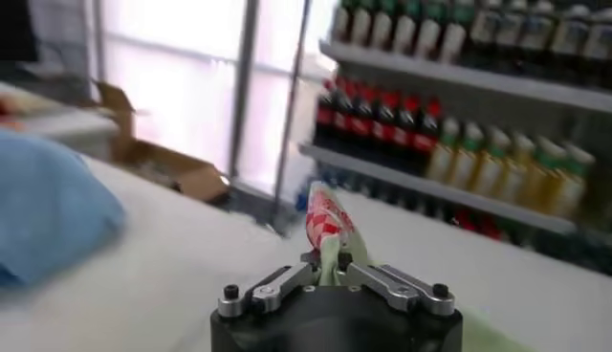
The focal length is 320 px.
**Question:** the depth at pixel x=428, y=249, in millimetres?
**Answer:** 505

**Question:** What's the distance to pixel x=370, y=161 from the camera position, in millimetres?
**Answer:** 1093

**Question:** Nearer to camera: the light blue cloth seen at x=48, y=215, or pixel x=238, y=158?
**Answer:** light blue cloth seen at x=48, y=215

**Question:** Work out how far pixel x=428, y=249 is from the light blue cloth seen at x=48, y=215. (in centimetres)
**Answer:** 50.5

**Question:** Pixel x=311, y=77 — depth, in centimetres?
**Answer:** 163.9

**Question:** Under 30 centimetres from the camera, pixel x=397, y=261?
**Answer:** No.

